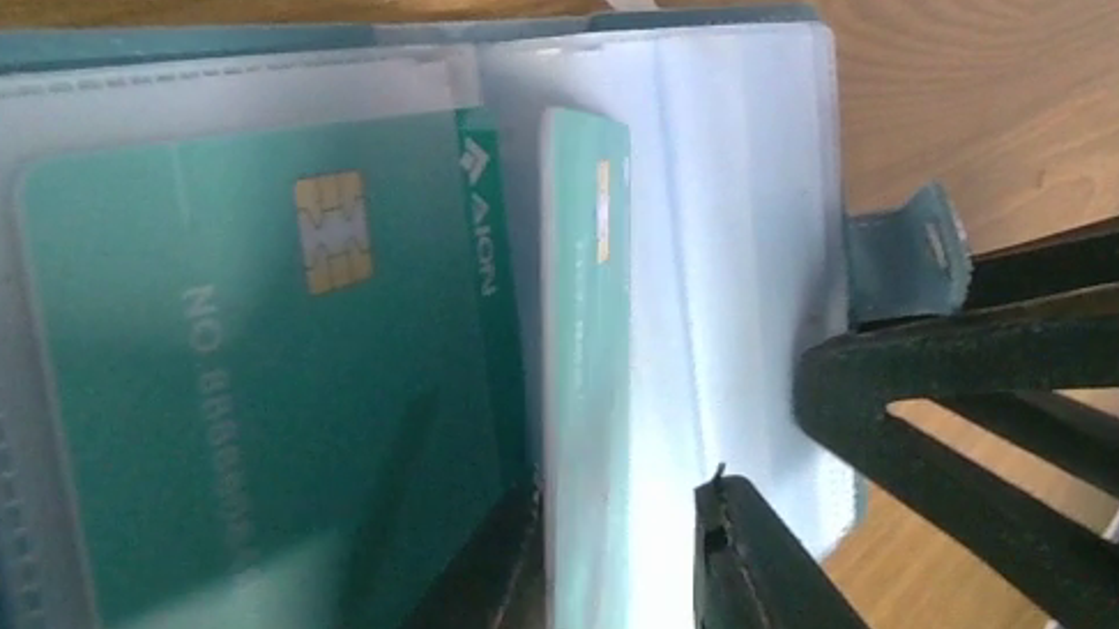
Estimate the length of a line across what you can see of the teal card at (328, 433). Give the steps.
True size ≈ 5.2 cm
Opposite edges: (64, 466), (524, 409)
Size in pixels = √((524 − 64)² + (466 − 409)²) = 464 px
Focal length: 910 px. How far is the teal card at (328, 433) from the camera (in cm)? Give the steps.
Distance from the camera = focal length × true size ÷ size in pixels = 910 × 5.2 ÷ 464 = 10.2 cm
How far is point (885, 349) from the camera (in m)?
0.140
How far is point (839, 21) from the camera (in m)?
0.182
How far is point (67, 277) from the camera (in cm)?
8.1
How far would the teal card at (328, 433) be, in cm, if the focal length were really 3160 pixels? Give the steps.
Distance from the camera = focal length × true size ÷ size in pixels = 3160 × 5.2 ÷ 464 = 35.4 cm
